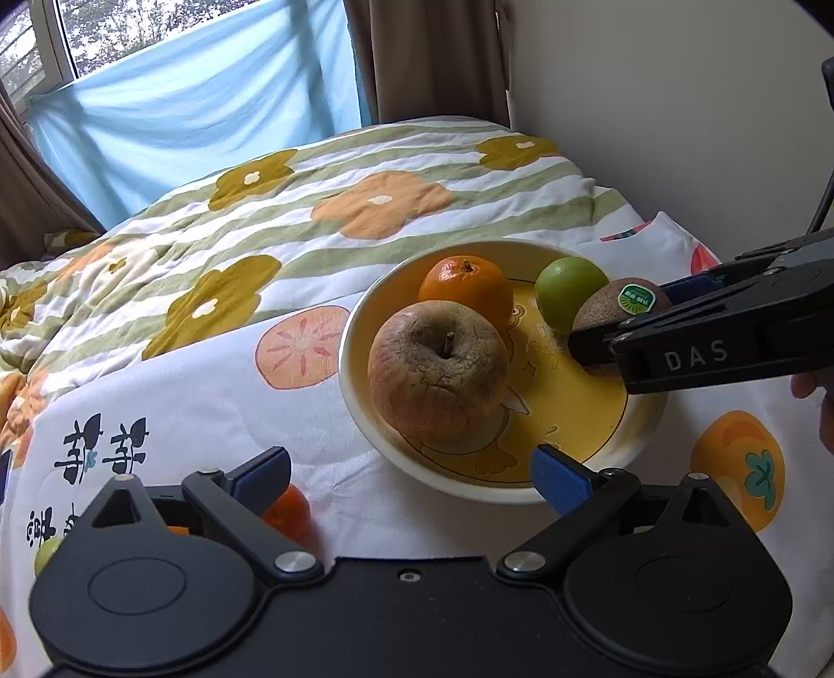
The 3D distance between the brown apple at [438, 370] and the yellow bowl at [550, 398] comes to 9.0 centimetres.
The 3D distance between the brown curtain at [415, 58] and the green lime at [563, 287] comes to 126.2 centimetres.
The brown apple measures 6.7 centimetres across.
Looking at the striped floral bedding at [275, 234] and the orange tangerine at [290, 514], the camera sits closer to the orange tangerine.
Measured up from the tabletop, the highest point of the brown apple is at 7.0 centimetres.
